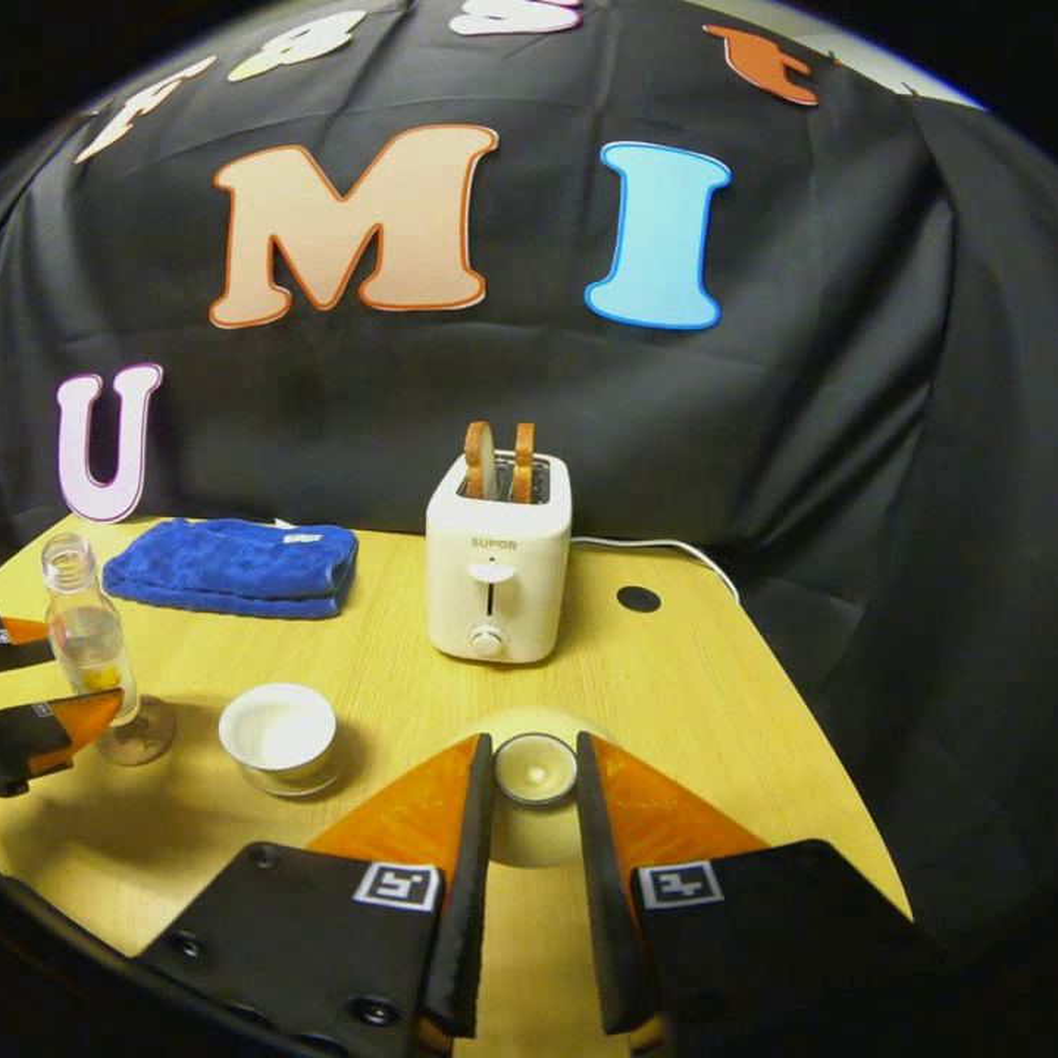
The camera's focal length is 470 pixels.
Q1. Please tell me the depth of the blue towel as seen from the camera. Use m. Answer in JSON.
A1. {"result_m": 0.470}

Q2. What width must the gripper clear to close on the toaster, in m? Answer in JSON.
A2. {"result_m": 0.115}

Q3. Guess how far the toaster is from the lens. Use m. Answer in JSON.
A3. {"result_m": 0.365}

Q4. In the actual world, the toaster at (494,538) is how far from the blue towel at (219,567), in m? Answer in JSON.
A4. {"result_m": 0.363}

